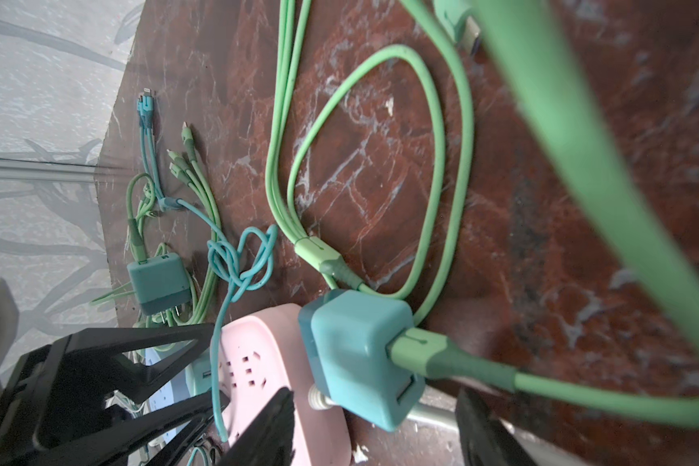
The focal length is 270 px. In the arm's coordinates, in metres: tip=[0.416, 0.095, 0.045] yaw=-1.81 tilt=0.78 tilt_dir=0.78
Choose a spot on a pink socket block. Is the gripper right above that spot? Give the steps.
Pink socket block: pixel (264, 362)
Going straight down, the gripper lands at: (372, 396)
Offset right in the image ≈ -0.072 m
Offset up in the image ≈ -0.012 m (measured parallel to the ground, though from here the point appears above the landing spot)
Image right, in the arm's axes = (cos(yaw), sin(yaw)) = (cos(-1.81), sin(-1.81)) = (-0.237, -0.972)
Image up, in the arm's axes = (-sin(yaw), cos(yaw)) = (0.972, -0.237)
Move = offset right * image right + offset up * image up = -0.072 * (-0.237, -0.972) + (-0.012) * (0.972, -0.237) = (0.005, 0.073) m
New position = tip + move = (0.416, 0.095) + (0.005, 0.073) = (0.421, 0.168) m
Length of the move = sqrt(0.005^2 + 0.073^2) = 0.073 m
Lined up (within 0.02 m)? 0.073 >= 0.02, so no
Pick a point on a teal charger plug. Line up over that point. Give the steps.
Teal charger plug: pixel (350, 324)
Going straight down, the gripper lands at: (372, 396)
Offset right in the image ≈ -0.008 m
Offset up in the image ≈ 0.023 m
Image right, in the arm's axes = (cos(yaw), sin(yaw)) = (cos(-1.81), sin(-1.81)) = (-0.237, -0.972)
Image up, in the arm's axes = (-sin(yaw), cos(yaw)) = (0.972, -0.237)
Move = offset right * image right + offset up * image up = -0.008 * (-0.237, -0.972) + 0.023 * (0.972, -0.237) = (0.024, 0.002) m
New position = tip + move = (0.416, 0.095) + (0.024, 0.002) = (0.440, 0.097) m
Length of the move = sqrt(0.024^2 + 0.002^2) = 0.024 m
Lined up before moving (within 0.02 m)? 0.024 >= 0.02, so no
